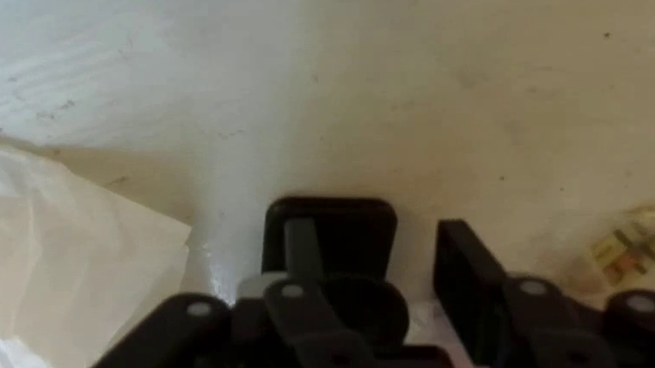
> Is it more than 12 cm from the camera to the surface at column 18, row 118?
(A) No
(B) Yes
B
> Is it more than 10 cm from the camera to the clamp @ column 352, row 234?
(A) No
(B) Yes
B
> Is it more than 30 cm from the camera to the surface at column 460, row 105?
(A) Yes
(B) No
B
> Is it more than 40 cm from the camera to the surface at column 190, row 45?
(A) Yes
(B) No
B
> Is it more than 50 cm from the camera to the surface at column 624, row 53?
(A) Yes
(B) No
B
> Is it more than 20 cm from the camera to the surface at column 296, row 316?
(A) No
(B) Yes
A
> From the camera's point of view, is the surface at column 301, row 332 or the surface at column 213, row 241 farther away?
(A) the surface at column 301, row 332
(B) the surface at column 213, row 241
B
